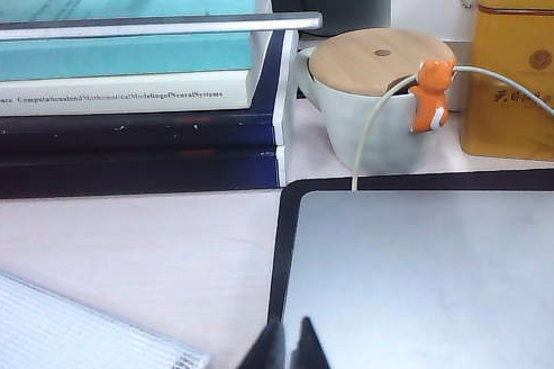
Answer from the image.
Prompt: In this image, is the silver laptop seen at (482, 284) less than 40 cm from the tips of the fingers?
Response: Yes

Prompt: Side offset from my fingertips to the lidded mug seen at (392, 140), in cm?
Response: 3.8 to the right

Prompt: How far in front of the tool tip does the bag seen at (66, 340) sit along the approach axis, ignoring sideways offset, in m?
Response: 0.100

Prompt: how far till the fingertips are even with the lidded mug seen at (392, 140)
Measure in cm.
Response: 22.8

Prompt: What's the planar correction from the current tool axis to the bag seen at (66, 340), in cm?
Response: 13.3 to the left, then 14.8 down

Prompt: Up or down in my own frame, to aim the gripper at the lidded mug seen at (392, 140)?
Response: down

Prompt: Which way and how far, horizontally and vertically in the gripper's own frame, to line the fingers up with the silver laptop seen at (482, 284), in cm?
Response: 7.5 to the right, then 11.7 down

